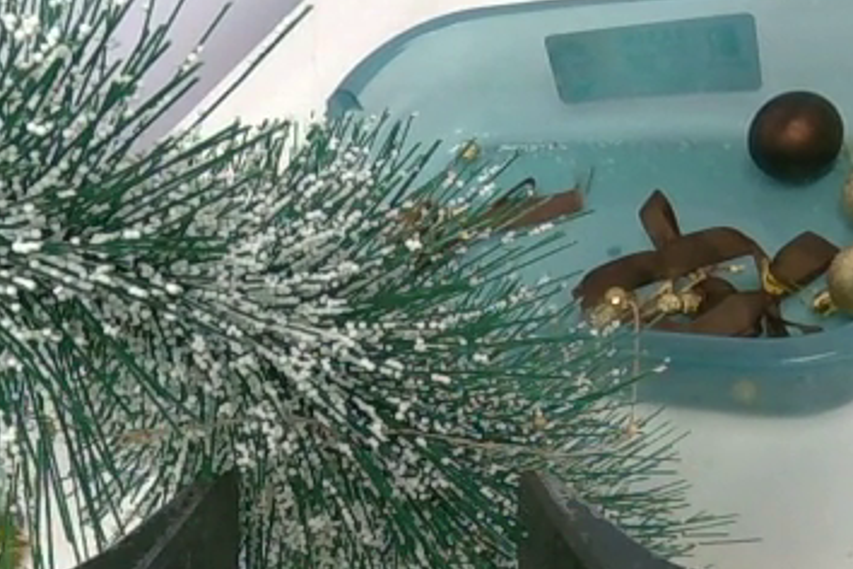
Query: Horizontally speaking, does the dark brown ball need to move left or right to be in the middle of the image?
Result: left
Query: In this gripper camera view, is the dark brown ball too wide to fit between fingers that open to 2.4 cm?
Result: Yep
